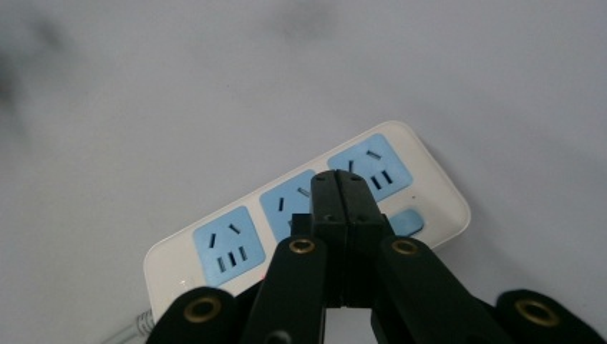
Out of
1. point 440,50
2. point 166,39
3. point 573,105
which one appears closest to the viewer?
point 573,105

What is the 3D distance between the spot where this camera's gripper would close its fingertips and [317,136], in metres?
0.102

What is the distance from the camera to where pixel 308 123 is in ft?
0.706

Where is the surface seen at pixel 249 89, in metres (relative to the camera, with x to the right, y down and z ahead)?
(-0.041, -0.063, 0.239)

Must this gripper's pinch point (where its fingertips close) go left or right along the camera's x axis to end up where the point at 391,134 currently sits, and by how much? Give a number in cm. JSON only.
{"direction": "right", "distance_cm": 3.9}

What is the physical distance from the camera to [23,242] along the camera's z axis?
0.771ft

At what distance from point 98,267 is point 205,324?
205 millimetres

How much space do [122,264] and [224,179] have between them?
0.289ft

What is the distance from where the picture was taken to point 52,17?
13.72 inches

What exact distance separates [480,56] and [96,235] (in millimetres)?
292

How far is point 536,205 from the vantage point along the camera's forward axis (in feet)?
0.538

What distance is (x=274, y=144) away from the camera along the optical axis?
216mm

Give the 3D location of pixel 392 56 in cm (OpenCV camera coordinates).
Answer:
(6.4, -8.2, 22.0)

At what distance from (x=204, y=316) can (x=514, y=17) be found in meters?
0.257

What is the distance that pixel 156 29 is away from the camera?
0.295m

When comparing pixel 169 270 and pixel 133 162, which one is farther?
pixel 133 162

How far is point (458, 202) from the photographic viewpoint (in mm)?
147

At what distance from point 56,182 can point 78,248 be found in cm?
6.7

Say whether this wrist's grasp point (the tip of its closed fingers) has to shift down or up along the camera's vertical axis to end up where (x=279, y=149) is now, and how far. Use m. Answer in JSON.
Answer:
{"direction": "up", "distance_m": 0.022}

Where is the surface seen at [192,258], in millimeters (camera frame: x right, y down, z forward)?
(-59, 47, 166)

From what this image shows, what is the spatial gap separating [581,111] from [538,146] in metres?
0.033

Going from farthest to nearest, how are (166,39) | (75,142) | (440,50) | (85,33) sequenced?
(85,33)
(166,39)
(75,142)
(440,50)

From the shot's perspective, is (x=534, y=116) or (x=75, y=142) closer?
(x=534, y=116)

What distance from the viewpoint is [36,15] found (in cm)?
35.8

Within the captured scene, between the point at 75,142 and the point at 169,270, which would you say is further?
the point at 75,142

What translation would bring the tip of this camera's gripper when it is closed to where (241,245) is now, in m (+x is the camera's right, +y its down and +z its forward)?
(-0.041, 0.032, 0.050)

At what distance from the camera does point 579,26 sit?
0.195 metres
